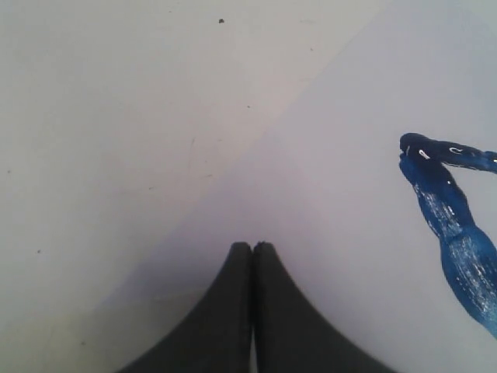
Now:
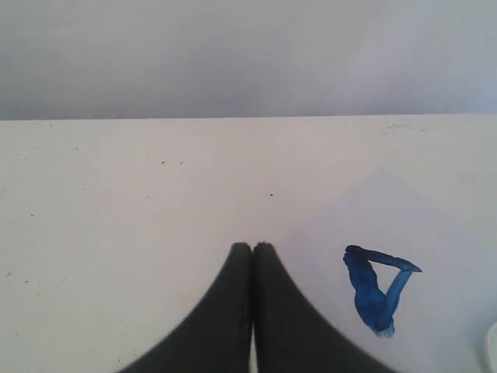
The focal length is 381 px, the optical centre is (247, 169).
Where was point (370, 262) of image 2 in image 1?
[447, 168]
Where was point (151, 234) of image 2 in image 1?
out of view
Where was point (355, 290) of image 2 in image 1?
[437, 238]
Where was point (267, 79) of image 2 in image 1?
out of view
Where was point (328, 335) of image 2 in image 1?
on the gripper
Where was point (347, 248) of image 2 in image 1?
[402, 142]
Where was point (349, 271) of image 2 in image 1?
[416, 195]
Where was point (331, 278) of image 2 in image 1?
[386, 218]
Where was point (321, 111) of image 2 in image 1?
out of view
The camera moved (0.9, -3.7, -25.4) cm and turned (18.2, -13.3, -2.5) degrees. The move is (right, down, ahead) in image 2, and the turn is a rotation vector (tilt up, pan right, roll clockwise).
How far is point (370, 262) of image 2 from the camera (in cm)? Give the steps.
In image 1: (447, 168)
Lens distortion: small
Corrected for the turn = (447, 168) rotated by (-18.2, 13.3, 2.5) degrees = (594, 319)
Shift in x = 594 − 370 = 224 px
Pixels from centre = 594 − 247 = 347 px
Depth = (focal length × move right − pixels from centre × move ahead) / shift = (381 × 0.9 − 347 × (-25.4)) / 224 = (342.9 − (-8813.8)) / 224 = 9156.7 / 224 = 40.9 cm
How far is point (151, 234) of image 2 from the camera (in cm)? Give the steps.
In image 1: out of view, so can't triangulate
Depth ≈ 38.2 cm
